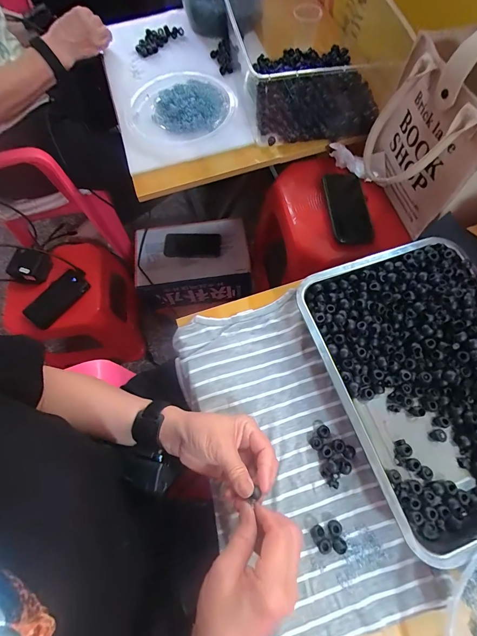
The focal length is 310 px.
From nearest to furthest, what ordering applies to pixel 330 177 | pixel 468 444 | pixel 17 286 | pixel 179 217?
pixel 468 444, pixel 330 177, pixel 17 286, pixel 179 217

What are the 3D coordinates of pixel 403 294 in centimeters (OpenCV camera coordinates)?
(22.4, -3.2, 41.9)

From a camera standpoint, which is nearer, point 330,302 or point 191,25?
point 330,302

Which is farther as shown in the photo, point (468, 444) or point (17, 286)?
point (17, 286)

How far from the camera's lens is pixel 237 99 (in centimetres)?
65.8

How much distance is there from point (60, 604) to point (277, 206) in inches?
28.70

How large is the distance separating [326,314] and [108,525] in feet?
1.266

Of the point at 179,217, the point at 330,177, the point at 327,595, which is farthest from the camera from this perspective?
the point at 179,217

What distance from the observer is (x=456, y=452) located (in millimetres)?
384

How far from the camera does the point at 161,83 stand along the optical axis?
26.14 inches

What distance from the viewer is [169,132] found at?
65.2 centimetres

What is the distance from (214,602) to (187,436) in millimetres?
142

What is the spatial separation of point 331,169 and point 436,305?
1.296 feet

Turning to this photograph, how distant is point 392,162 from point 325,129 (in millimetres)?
145

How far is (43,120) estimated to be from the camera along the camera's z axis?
74.4 centimetres

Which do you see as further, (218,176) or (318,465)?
(218,176)

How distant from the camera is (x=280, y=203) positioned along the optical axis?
27.22 inches

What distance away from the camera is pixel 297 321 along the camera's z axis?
443mm

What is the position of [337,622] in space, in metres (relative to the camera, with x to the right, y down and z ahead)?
(0.103, 0.319, 0.322)

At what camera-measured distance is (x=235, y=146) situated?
643 millimetres

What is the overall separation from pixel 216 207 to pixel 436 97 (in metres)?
0.785

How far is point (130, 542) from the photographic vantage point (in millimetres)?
385

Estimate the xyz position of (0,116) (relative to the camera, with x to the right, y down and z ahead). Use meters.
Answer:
(-0.448, -0.380, 0.580)
